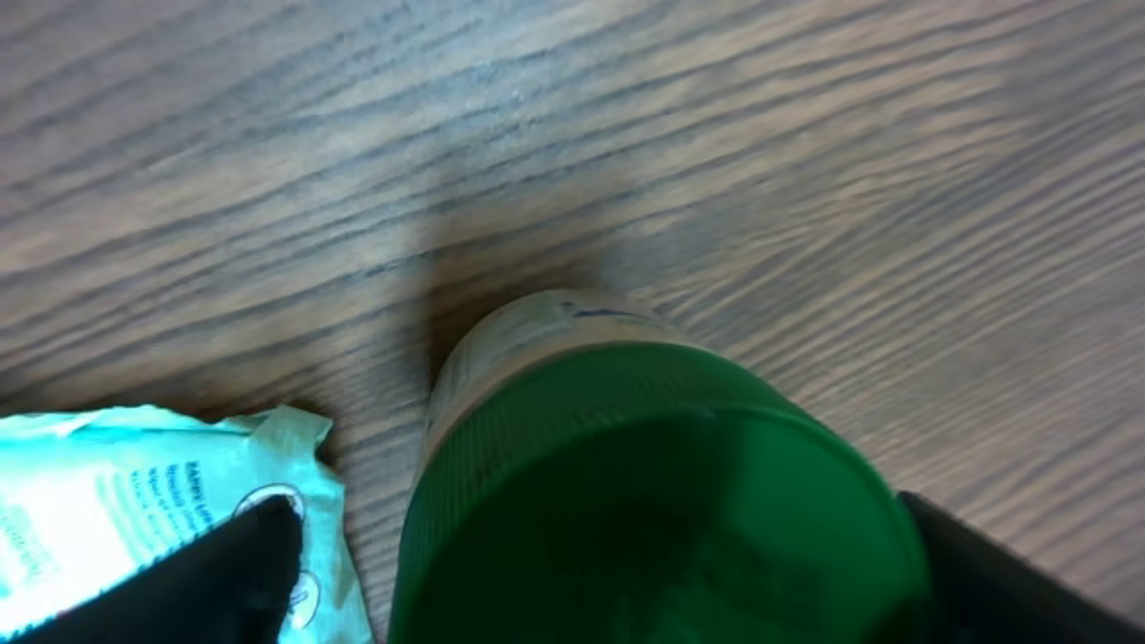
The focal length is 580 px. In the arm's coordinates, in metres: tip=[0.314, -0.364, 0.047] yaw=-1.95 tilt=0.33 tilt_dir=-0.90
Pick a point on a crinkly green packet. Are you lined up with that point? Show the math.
Crinkly green packet: pixel (126, 476)
Where the gripper would land: (535, 421)
Offset right in the picture ≈ -0.078 m
Offset up in the picture ≈ 0.003 m
Picture right, in the arm's axes = (cos(yaw), sin(yaw)) = (cos(-1.95), sin(-1.95)) = (-0.370, -0.929)
Picture up, in the arm's axes = (-sin(yaw), cos(yaw)) = (0.929, -0.370)
Move = offset right * picture right + offset up * picture up = -0.078 * (-0.370, -0.929) + 0.003 * (0.929, -0.370) = (0.032, 0.071) m
Goal = tip + move = (0.314, -0.364) + (0.032, 0.071) = (0.346, -0.293) m
Length of the move = sqrt(0.032^2 + 0.071^2) = 0.078 m
Lined up (within 0.02 m)? 0.078 >= 0.02, so no
